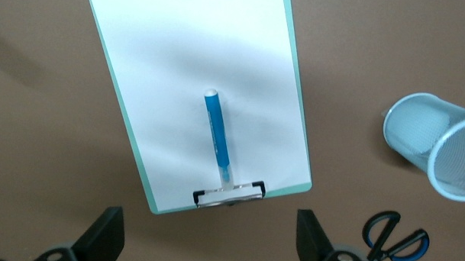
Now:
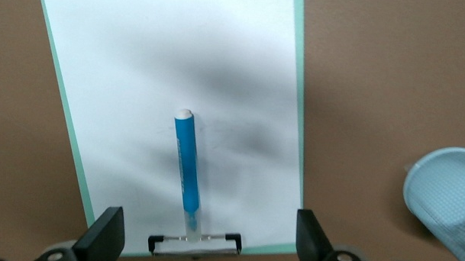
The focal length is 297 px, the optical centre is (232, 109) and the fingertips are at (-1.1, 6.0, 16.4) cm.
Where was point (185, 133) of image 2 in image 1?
[213, 106]
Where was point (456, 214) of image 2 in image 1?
[426, 144]
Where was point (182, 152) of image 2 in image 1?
[212, 121]
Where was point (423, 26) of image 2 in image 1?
[380, 4]
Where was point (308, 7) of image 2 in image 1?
[294, 1]
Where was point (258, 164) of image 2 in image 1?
[270, 126]
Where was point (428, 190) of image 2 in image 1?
[402, 128]
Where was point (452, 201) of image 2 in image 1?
[422, 134]
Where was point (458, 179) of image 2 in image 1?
[423, 117]
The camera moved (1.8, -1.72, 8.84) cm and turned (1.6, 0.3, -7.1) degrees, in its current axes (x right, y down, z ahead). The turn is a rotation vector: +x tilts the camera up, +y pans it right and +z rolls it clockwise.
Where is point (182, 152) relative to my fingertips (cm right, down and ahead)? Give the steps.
In image 1: (212, 121)
Lens distortion: small
Corrected for the turn = (212, 121) rotated by (-1.6, -0.3, 7.1) degrees = (209, 127)
Shift in x = 209 - 182 = 27 px
Pixels from centre = 209 - 232 = -23 px
Depth = (focal length × move right - pixels from centre × move ahead) / shift = (297 × 1.8 - (-23) × 8.84) / 27 = (534.6 - (-203.32)) / 27 = 737.92 / 27 = 27.3 cm
Right of the camera = (x - centre x) × depth / focal length = (182 - 232) × 27.3 / 297 = -4.6 cm
Down from the camera = (y - centre y) × depth / focal length = (152 - 109) × 27.3 / 297 = 4.0 cm
From the fingertips = (right, down, depth) - fingertips = (-4.6, 4.0, 27.3) - (-1.1, 6.0, 16.4) = (-3.5, -2.0, 10.9) cm
Between the fingers? no
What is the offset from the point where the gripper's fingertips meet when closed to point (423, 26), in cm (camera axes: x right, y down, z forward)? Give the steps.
In image 1: (380, 4)
Lens distortion: small
Corrected for the turn = (380, 4) rotated by (-1.6, -0.3, 7.1) degrees = (388, 32)
Shift in x = 388 - 423 = -35 px
Pixels from centre = 388 - 232 = 156 px
Depth = (focal length × move right - pixels from centre × move ahead) / shift = (297 × 1.8 - 156 × 8.84) / (-35) = (534.6 - 1379.04) / (-35) = -844.44 / (-35) = 24.1 cm
Right of the camera ≈ 15.7 cm
Down from the camera ≈ -6.8 cm
From the fingertips = (right, down, depth) - fingertips = (15.7, -6.8, 24.1) - (-1.1, 6.0, 16.4) = (16.8, -12.8, 7.7) cm
Between the fingers? no
